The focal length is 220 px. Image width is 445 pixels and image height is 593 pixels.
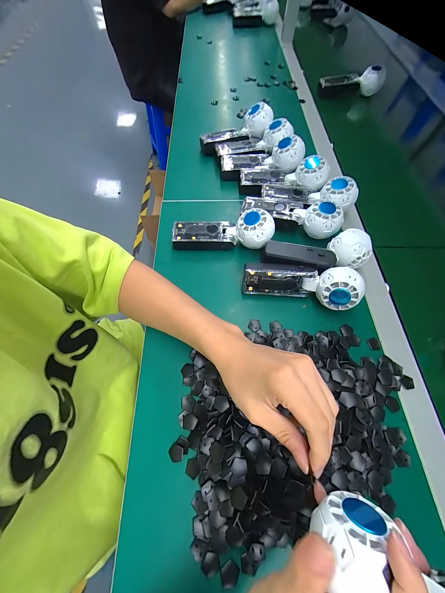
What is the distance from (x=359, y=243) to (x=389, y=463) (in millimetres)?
282

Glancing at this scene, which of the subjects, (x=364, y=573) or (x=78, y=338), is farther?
(x=78, y=338)

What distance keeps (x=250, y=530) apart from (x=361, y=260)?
0.36 metres

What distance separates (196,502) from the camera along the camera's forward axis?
0.24 metres

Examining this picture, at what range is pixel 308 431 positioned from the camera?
0.16 metres

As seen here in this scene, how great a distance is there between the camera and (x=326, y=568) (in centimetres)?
12.3

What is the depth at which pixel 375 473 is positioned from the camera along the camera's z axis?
252 millimetres

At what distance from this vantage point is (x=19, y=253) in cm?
21.7

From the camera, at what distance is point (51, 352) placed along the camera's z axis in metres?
0.28

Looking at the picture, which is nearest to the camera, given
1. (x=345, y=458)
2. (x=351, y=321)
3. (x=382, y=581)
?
(x=382, y=581)

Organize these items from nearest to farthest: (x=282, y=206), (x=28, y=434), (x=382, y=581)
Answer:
(x=382, y=581)
(x=28, y=434)
(x=282, y=206)

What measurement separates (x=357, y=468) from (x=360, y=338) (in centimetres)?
16.2

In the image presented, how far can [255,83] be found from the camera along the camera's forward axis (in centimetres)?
63.2

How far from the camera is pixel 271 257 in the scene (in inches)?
13.62

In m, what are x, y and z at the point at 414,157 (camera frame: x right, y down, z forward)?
(0.945, -0.683, 1.087)

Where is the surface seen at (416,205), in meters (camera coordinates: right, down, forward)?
(1.003, -0.468, 1.139)

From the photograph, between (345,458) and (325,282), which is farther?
(325,282)

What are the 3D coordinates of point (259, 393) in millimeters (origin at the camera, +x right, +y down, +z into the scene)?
(32, 84, 190)

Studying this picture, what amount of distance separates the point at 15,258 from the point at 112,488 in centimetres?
37.8

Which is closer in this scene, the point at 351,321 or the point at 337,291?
the point at 337,291

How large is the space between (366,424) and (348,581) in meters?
0.16

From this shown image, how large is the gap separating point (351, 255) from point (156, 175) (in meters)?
1.04

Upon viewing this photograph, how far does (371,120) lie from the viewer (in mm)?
661
